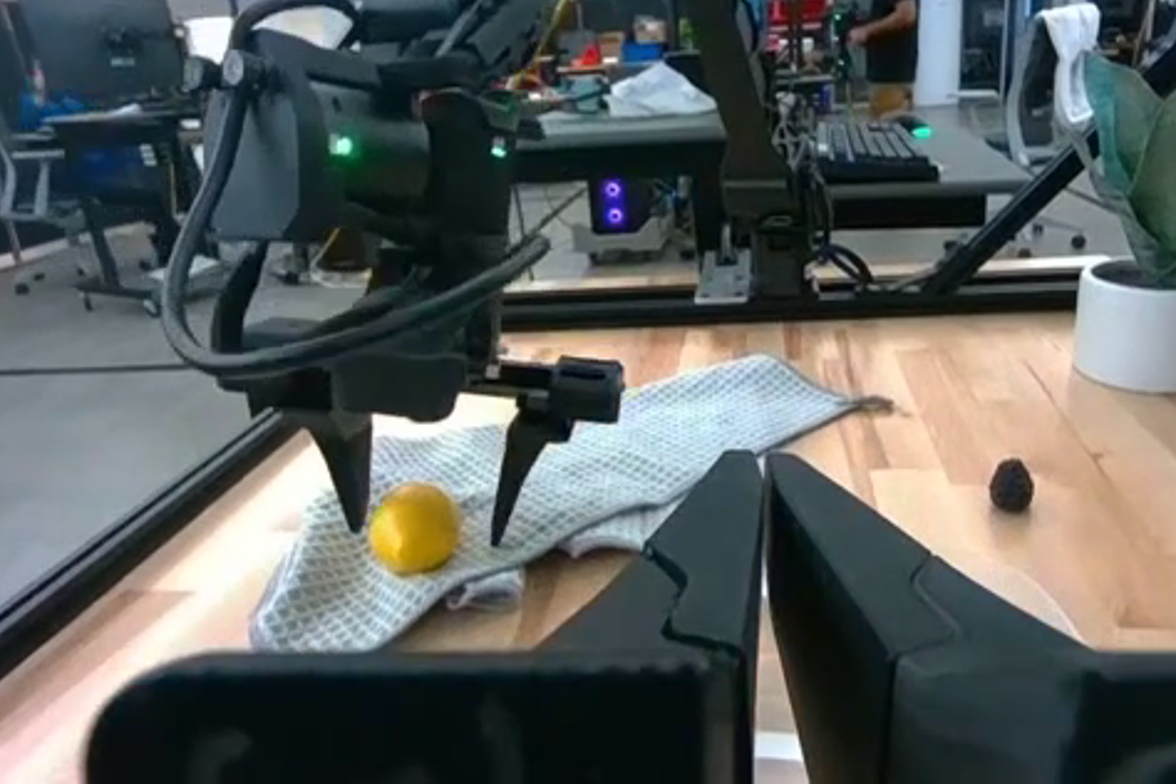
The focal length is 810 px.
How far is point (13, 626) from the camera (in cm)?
36.8
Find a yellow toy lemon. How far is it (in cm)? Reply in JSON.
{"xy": [413, 534], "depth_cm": 39.5}
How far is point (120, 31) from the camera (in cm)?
368.8
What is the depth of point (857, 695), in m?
0.065
